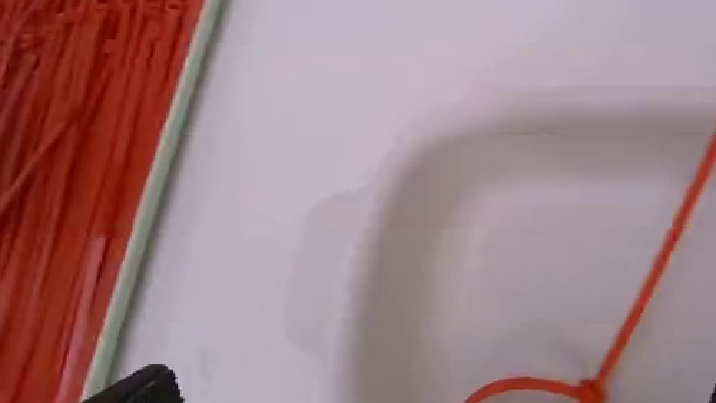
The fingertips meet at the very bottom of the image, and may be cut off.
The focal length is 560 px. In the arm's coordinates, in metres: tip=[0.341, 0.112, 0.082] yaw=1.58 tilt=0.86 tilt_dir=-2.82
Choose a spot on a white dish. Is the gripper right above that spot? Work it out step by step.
White dish: at (415, 197)
Spot straight below the gripper: (562, 395)
Error right in the picture ≈ -0.045 m
Error up in the picture ≈ 0.071 m
Picture right, in the arm's axes = (cos(yaw), sin(yaw)) = (cos(1.58), sin(1.58)) = (-0.009, 1.000)
Picture up, in the arm's axes = (-sin(yaw), cos(yaw)) = (-1.000, -0.009)
Move = error right × picture right + error up × picture up = -0.045 × (-0.009, 1.000) + 0.071 × (-1.000, -0.009) = (-0.071, -0.046) m
New position = tip + move = (0.341, 0.112) + (-0.071, -0.046) = (0.270, 0.066) m
Length of the move = √((-0.071)² + (-0.046)²) = 0.085 m
Lined up (within 0.02 m)? 0.085 ≥ 0.02, so no
